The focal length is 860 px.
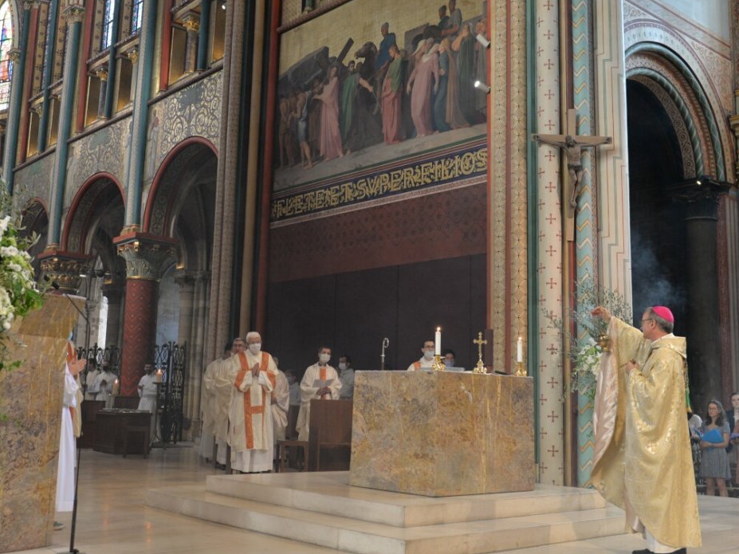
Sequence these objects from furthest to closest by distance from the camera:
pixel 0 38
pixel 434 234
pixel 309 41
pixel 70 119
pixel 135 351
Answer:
pixel 0 38 → pixel 70 119 → pixel 135 351 → pixel 309 41 → pixel 434 234

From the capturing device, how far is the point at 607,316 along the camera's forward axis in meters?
5.68

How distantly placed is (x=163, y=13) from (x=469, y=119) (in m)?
8.89

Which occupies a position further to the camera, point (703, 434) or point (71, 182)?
point (71, 182)

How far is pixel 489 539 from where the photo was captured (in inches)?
212

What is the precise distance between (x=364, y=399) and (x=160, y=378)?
8.91 meters

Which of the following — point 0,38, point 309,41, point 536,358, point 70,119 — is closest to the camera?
point 536,358

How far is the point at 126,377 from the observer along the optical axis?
53.7ft

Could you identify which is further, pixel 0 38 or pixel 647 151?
pixel 0 38

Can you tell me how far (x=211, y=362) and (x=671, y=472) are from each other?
833 cm

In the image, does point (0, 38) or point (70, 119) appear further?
point (0, 38)

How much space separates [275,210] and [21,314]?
31.8 ft

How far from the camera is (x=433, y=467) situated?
5990 mm

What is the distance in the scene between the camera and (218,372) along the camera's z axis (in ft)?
34.9

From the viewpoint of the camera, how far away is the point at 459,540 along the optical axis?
5.20 meters

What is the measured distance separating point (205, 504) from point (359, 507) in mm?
1299

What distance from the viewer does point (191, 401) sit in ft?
62.0

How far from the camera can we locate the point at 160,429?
50.6ft

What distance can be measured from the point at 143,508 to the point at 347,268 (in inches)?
233

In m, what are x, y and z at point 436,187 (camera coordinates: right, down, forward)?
(0.83, -1.12, 10.86)

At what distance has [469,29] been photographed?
1068 centimetres

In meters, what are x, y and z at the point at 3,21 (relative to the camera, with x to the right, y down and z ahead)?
(-10.83, -7.58, 25.10)

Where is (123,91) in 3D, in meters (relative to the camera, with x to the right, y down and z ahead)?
(-5.29, -3.99, 18.33)
